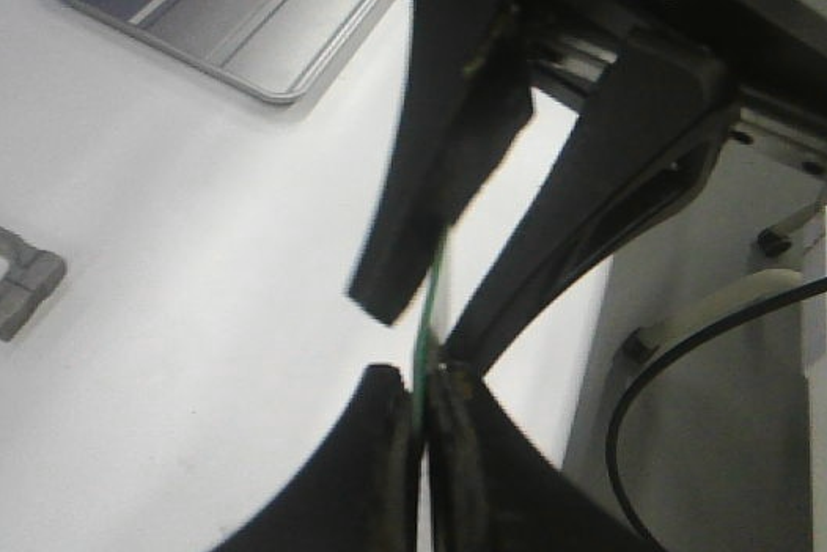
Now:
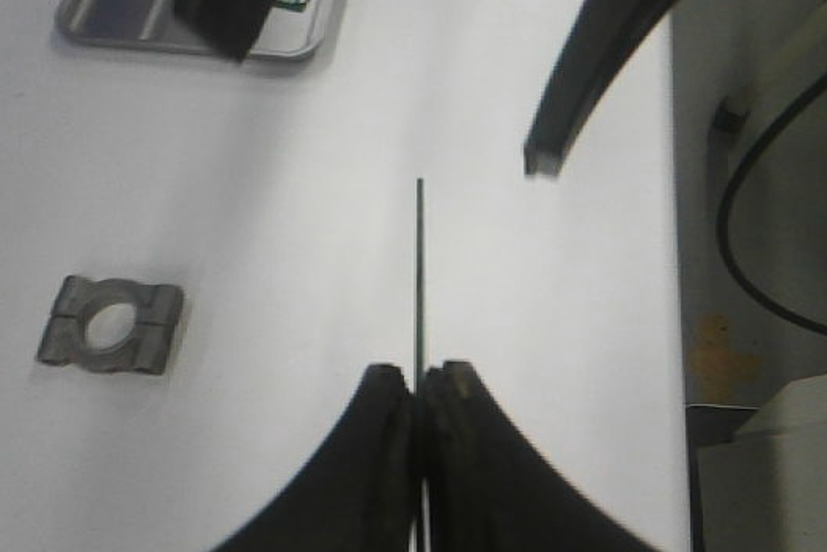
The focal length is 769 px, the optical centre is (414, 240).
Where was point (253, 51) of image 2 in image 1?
[234, 76]
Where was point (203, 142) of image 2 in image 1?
[152, 137]
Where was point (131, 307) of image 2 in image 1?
[6, 262]
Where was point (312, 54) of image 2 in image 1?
[289, 102]
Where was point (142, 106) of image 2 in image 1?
[106, 83]
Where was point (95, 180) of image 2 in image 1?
[26, 130]
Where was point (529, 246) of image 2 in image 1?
hidden
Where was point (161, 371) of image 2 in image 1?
[8, 337]
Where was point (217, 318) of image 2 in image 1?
[91, 306]
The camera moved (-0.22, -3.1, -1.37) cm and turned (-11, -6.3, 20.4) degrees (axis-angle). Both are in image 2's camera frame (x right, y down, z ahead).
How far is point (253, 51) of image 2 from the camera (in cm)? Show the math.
Same point in image 1: (234, 76)
Lens distortion: small
Without the rotation = (234, 76) rotated by (11, 6.3, -20.4) degrees = (239, -15)
Shift in y = -15 - 51 = -66 px
Pixels from centre = -15 - 240 = -255 px
Depth = (focal length · move down - pixels from centre · move ahead) / shift = (769 · (-3.1) - (-255) · (-1.37)) / (-66) = (-2383.9 - 349.35) / (-66) = -2733.25 / (-66) = 41.4 cm
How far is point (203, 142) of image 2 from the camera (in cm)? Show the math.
Same point in image 1: (152, 137)
Lens distortion: small
Without the rotation = (152, 137) rotated by (11, 6.3, -20.4) degrees = (190, 75)
Shift in y = 75 - 142 = -67 px
Pixels from centre = 75 - 240 = -165 px
Depth = (focal length · move down - pixels from centre · move ahead) / shift = (769 · (-3.1) - (-165) · (-1.37)) / (-67) = (-2383.9 - 226.05) / (-67) = -2609.95 / (-67) = 39.0 cm
